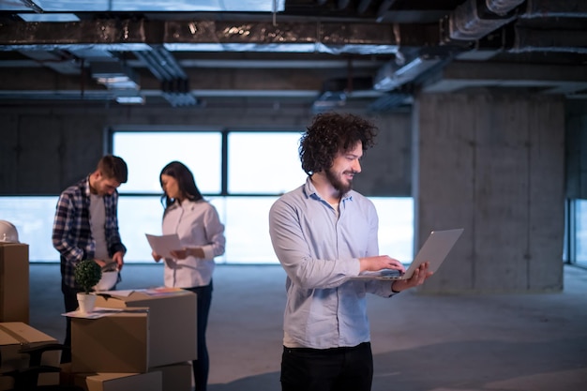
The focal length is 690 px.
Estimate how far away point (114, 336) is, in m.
3.18
